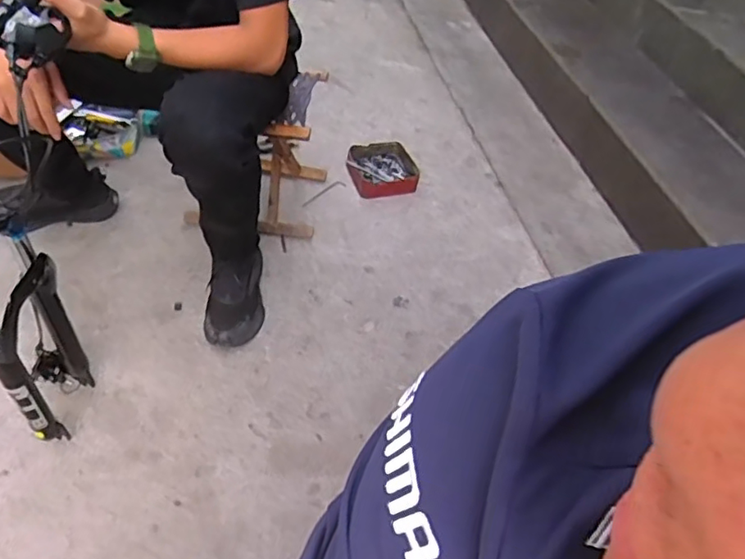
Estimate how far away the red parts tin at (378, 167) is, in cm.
153.4
